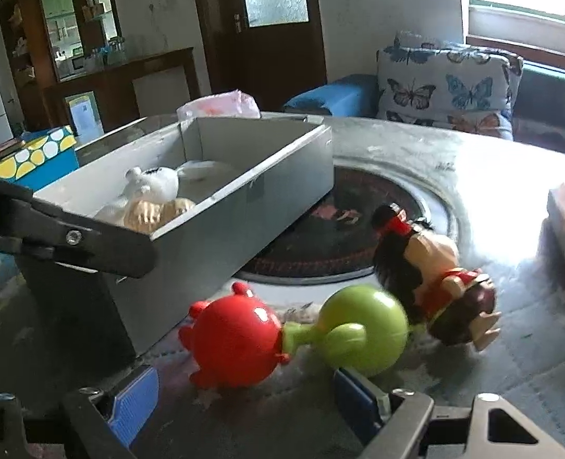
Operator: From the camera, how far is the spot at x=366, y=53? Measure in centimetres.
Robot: 189.7 centimetres
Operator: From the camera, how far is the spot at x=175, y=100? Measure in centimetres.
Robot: 270.5 centimetres
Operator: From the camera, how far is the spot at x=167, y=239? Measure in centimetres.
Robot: 22.0 centimetres
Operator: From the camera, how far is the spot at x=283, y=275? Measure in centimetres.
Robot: 29.0 centimetres
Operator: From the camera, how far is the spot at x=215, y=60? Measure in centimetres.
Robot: 242.8 centimetres
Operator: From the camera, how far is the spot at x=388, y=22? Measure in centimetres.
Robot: 175.4 centimetres
